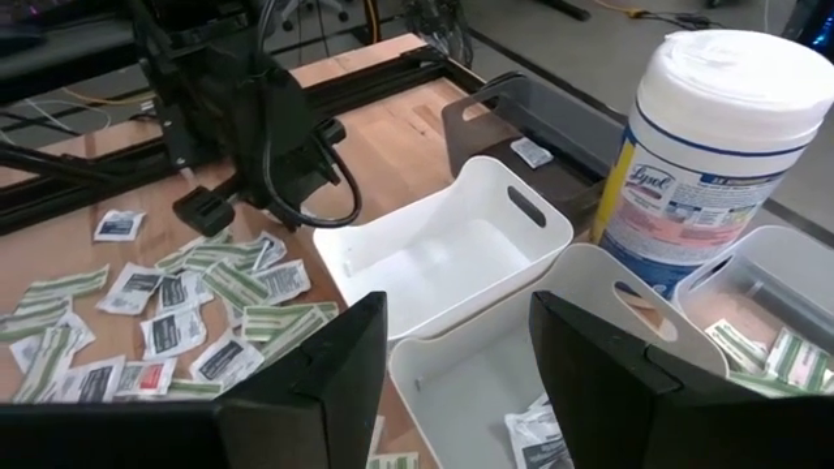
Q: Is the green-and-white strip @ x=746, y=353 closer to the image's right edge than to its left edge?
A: yes
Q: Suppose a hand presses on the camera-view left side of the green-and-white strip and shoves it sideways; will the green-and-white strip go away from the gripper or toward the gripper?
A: away from the gripper
